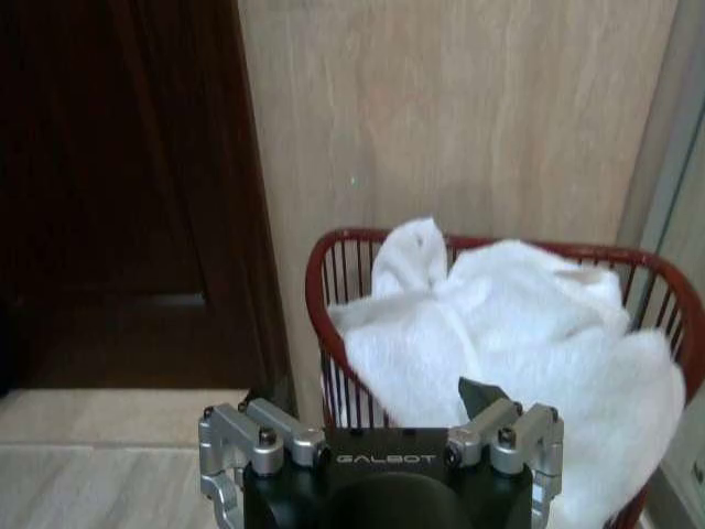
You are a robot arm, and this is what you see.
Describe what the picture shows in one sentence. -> A gripper labelled GALBOT is in front of a slatted reddish-brown basket holding white, towel-like cloth, with a dark wooden door to the left and a beige wall behind.
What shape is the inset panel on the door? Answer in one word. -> Rectangular
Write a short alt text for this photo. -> A robot gripper faces a reddish-brown basket filled with white fabric.
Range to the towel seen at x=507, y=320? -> The distance between the lens and the towel seen at x=507, y=320 is 272 mm.
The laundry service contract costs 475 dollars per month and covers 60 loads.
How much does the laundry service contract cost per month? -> The contract costs 475 dollars per month.
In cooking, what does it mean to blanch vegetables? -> Blanching means briefly boiling vegetables and then cooling them quickly in ice water.
